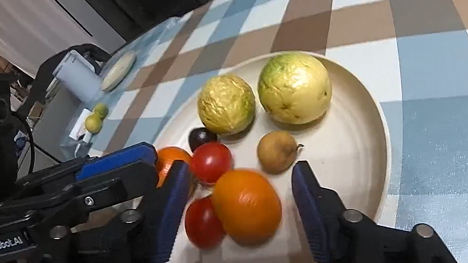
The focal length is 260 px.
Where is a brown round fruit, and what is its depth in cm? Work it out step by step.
Location: (278, 148)
Edge pixels: (262, 167), (290, 135)
Size in the image = sqrt((290 - 262)^2 + (167 - 135)^2) = 43 px
Actual size ≈ 2.7 cm
Depth = focal length * actual size / size in the image = 260 * 2.7 / 43 = 16.3 cm
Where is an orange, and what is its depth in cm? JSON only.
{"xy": [245, 203], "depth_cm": 12.7}
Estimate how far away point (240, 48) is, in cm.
30.8
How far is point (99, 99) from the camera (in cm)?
89.6
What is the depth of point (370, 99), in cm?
13.2
